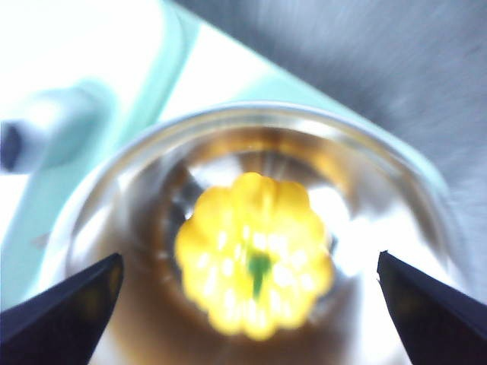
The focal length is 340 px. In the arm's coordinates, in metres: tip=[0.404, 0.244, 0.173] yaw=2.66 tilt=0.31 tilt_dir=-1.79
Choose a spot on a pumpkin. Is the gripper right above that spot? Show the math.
Pumpkin: pixel (255, 262)
Where the gripper would land: (256, 242)
Error right in the image ~ 0.000 m
Error up in the image ~ -0.009 m
Image right, in the arm's axes = (cos(yaw), sin(yaw)) = (cos(2.66), sin(2.66)) = (-0.886, 0.463)
Image up, in the arm's axes = (-sin(yaw), cos(yaw)) = (-0.463, -0.886)
Move = error right * image right + error up * image up = 0.000 * (-0.886, 0.463) + (-0.009) * (-0.463, -0.886) = (0.004, 0.008) m
Target = tip + move = (0.404, 0.244) + (0.004, 0.008) = (0.408, 0.252) m
Length of the move = sqrt(0.004**2 + 0.008**2) = 0.009 m
Lined up (within 0.02 m)? 0.009 < 0.02, so yes
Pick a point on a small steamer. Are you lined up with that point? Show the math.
Small steamer: pixel (136, 197)
Where the gripper would land: (256, 242)
Error right in the image ~ -0.063 m
Error up in the image ~ 0.017 m
Image right, in the arm's axes = (cos(yaw), sin(yaw)) = (cos(2.66), sin(2.66)) = (-0.886, 0.463)
Image up, in the arm's axes = (-sin(yaw), cos(yaw)) = (-0.463, -0.886)
Move = error right * image right + error up * image up = -0.063 * (-0.886, 0.463) + 0.017 * (-0.463, -0.886) = (0.048, -0.044) m
Target = tip + move = (0.404, 0.244) + (0.048, -0.044) = (0.452, 0.200) m
Length of the move = sqrt(0.048**2 + (-0.044)**2) = 0.065 m
Lined up (within 0.02 m)? 0.065 >= 0.02, so no
